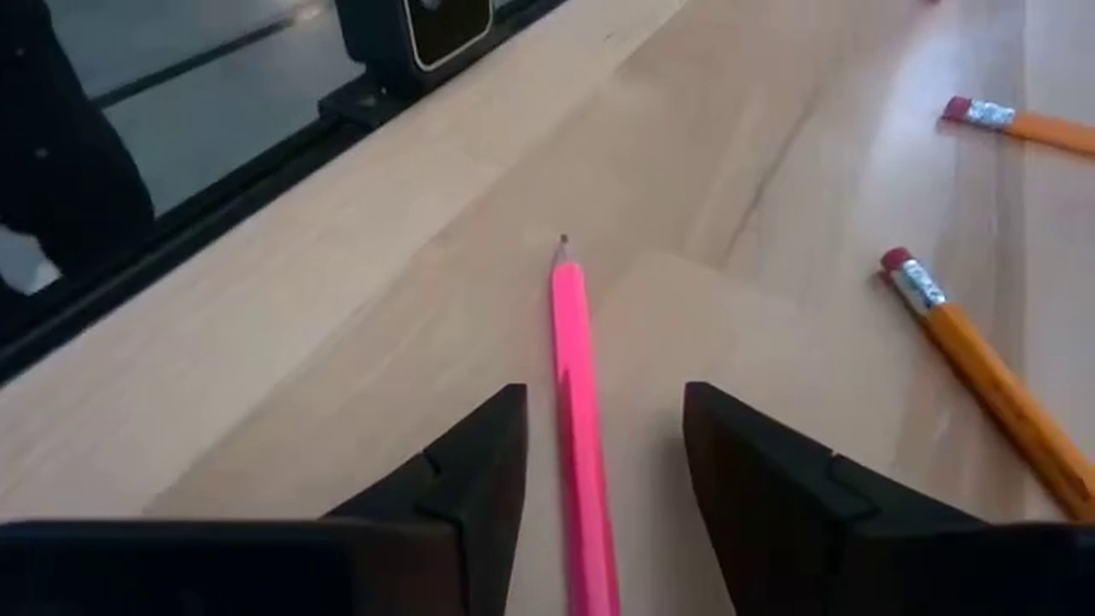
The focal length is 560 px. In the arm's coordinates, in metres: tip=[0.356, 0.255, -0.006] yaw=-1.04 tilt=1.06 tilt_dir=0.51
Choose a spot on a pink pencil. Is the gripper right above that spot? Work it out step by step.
Pink pencil: pixel (591, 556)
Going straight down, the gripper lands at: (601, 415)
Offset right in the picture ≈ -0.003 m
Offset up in the picture ≈ -0.027 m
Picture right, in the arm's axes = (cos(yaw), sin(yaw)) = (cos(-1.04), sin(-1.04)) = (0.506, -0.862)
Picture up, in the arm's axes = (-sin(yaw), cos(yaw)) = (0.862, 0.506)
Move = offset right × picture right + offset up × picture up = -0.003 × (0.506, -0.862) + (-0.027) × (0.862, 0.506) = (-0.025, -0.011) m
Target = tip + move = (0.356, 0.255) + (-0.025, -0.011) = (0.331, 0.244) m
Length of the move = √((-0.025)² + (-0.011)²) = 0.027 m
Lined up (within 0.02 m)? 0.027 ≥ 0.02, so no
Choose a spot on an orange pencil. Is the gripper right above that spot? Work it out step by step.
Orange pencil: pixel (1044, 444)
Going straight down, the gripper lands at: (601, 415)
Offset right in the picture ≈ 0.090 m
Offset up in the picture ≈ -0.004 m
Picture right, in the arm's axes = (cos(yaw), sin(yaw)) = (cos(-1.04), sin(-1.04)) = (0.506, -0.862)
Picture up, in the arm's axes = (-sin(yaw), cos(yaw)) = (0.862, 0.506)
Move = offset right × picture right + offset up × picture up = 0.090 × (0.506, -0.862) + (-0.004) × (0.862, 0.506) = (0.042, -0.080) m
Target = tip + move = (0.356, 0.255) + (0.042, -0.080) = (0.398, 0.175) m
Length of the move = √(0.042² + (-0.080)²) = 0.090 m
Lined up (within 0.02 m)? 0.090 ≥ 0.02, so no
